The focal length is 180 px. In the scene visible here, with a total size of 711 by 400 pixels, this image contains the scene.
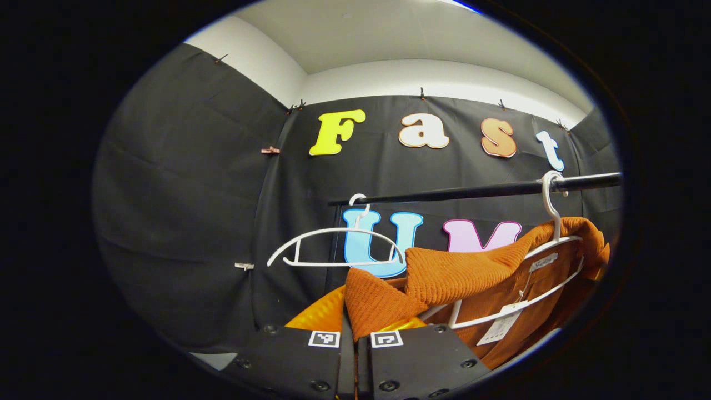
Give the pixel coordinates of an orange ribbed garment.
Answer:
(466,272)

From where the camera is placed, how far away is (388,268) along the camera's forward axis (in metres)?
0.60

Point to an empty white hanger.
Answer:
(333, 245)

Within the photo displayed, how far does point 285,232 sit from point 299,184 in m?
0.29

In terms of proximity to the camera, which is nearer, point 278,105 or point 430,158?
point 430,158

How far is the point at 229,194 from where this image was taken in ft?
2.44

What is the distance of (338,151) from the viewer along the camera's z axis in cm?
87.2

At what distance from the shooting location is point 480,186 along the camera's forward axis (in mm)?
191

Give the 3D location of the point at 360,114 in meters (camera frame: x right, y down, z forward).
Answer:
(0.029, -0.574, 0.910)

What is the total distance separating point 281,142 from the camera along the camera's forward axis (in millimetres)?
1051

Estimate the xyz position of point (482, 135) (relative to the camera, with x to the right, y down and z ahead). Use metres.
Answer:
(0.618, -0.370, 0.637)

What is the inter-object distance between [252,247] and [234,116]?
853mm

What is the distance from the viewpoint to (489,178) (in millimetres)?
585

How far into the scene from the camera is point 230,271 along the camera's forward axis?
0.70 m

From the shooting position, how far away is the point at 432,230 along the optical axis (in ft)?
2.03

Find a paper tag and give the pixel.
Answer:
[502, 325]

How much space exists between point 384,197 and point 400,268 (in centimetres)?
37.5

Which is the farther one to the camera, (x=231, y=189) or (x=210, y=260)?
(x=231, y=189)

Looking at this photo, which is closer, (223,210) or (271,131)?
(223,210)

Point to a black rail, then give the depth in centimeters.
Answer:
[477,191], 19.4 centimeters

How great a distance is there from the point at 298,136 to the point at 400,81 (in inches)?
43.53
